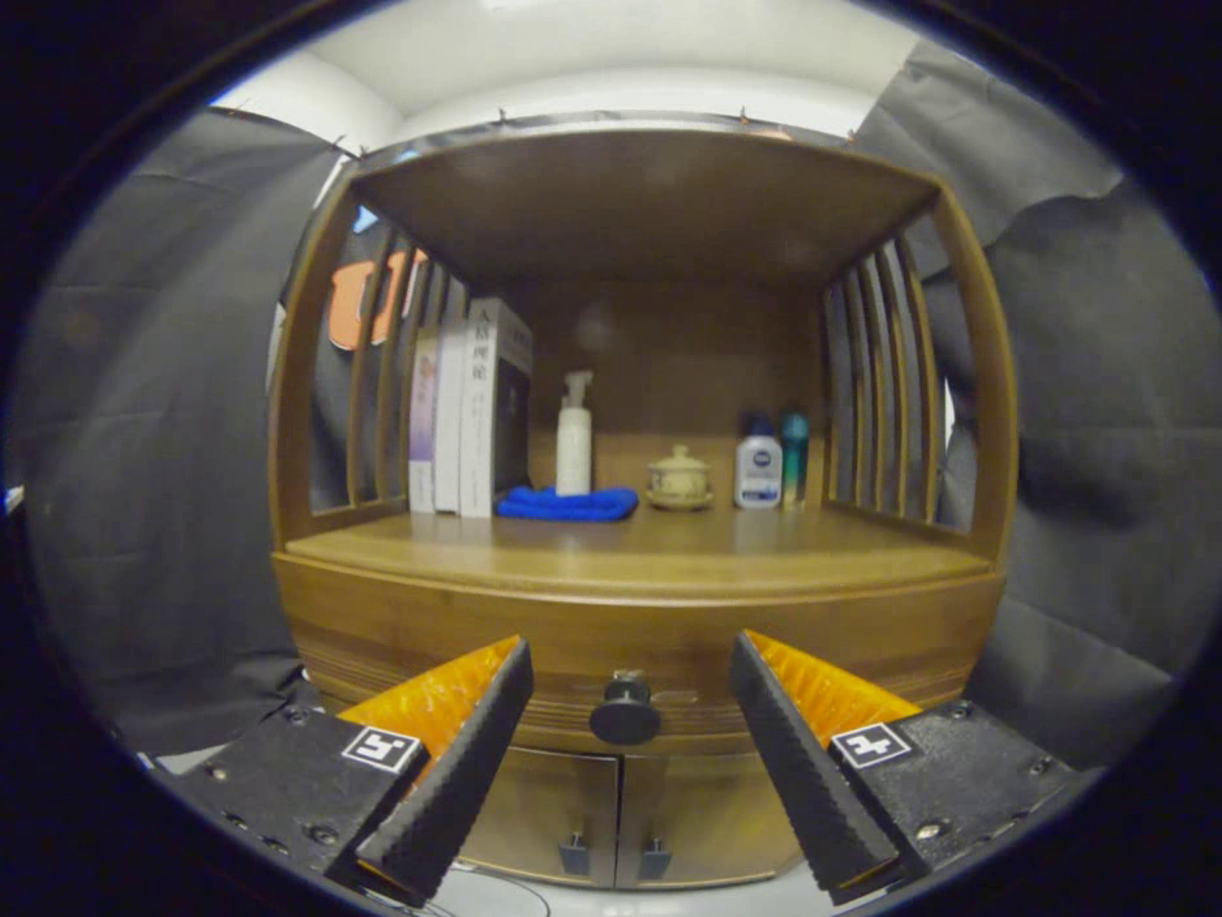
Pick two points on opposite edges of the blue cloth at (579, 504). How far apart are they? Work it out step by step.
True size ≈ 14.5 cm
Opposite edges: (500, 503), (635, 505)
Apparent size = √((635 − 500)² + (505 − 503)²) = 135 px
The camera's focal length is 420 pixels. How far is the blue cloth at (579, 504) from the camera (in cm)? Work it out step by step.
Depth = focal length × true size ÷ apparent size = 420 × 14.5 ÷ 135 = 45.1 cm
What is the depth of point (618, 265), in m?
0.506
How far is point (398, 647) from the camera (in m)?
0.229
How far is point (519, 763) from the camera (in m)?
0.236
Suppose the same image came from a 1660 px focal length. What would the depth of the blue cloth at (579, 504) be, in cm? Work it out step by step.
Depth = focal length × true size ÷ apparent size = 1660 × 14.5 ÷ 135 = 178.3 cm
